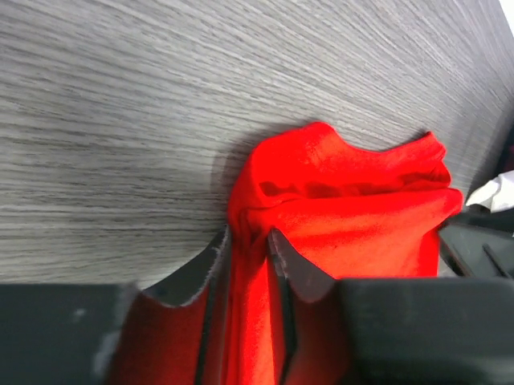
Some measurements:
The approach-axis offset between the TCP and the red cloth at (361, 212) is 36mm.
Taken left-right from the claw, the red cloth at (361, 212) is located 69mm to the right.
